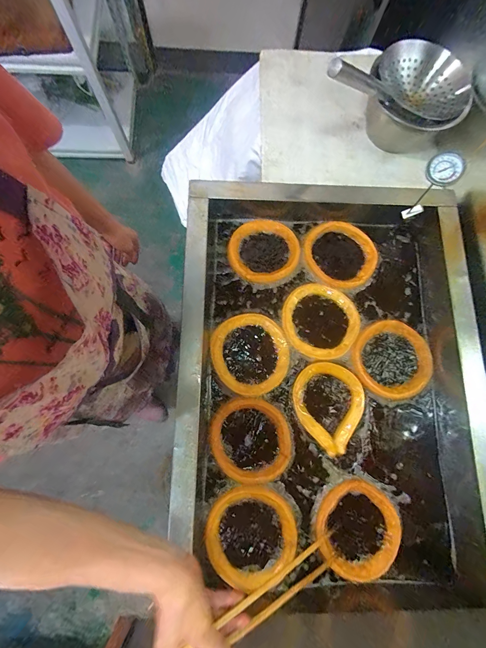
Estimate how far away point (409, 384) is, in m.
0.61
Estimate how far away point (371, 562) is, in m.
0.54
